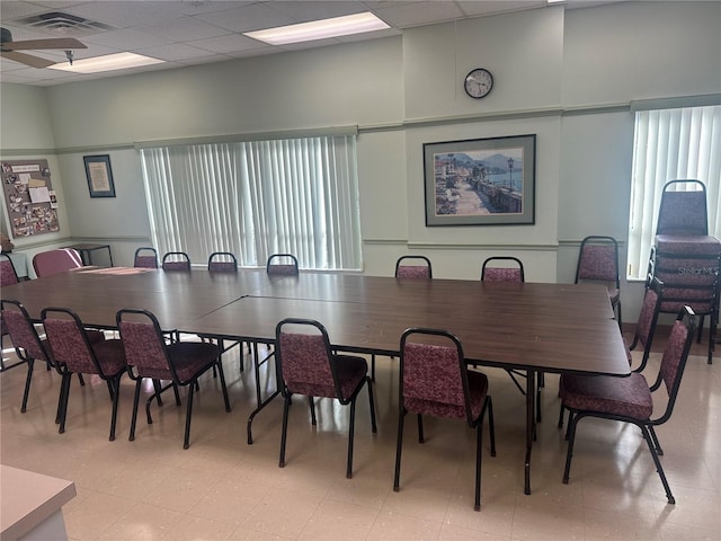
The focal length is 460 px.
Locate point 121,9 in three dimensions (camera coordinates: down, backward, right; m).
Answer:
(-1.97, -3.48, -1.81)

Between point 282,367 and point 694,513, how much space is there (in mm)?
2127

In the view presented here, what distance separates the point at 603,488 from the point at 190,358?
253 cm

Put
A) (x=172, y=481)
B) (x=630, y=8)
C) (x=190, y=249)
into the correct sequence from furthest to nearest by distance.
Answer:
(x=190, y=249) → (x=630, y=8) → (x=172, y=481)

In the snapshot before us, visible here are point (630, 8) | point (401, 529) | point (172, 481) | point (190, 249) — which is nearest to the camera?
point (401, 529)

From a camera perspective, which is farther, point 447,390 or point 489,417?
point 489,417

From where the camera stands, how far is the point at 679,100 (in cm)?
399

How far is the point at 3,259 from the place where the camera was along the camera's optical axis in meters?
5.20

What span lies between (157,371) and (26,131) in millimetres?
5143

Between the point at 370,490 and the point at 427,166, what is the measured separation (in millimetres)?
3230

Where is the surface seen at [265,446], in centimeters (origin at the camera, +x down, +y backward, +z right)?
(110, -288, -59)

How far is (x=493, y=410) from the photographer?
3.14 metres

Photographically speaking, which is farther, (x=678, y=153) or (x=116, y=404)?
(x=678, y=153)

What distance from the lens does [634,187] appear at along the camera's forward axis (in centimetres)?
431

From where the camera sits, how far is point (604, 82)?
4191 millimetres

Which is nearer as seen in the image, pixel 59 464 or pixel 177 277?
pixel 59 464

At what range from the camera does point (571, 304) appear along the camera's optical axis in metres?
2.98

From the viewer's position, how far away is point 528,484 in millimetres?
2346

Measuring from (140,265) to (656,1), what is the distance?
565cm

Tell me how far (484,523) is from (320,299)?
1.83 metres

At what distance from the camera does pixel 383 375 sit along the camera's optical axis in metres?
3.78

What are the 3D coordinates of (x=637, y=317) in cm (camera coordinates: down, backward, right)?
(46, -451, 270)

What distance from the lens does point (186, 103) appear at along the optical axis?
5699mm
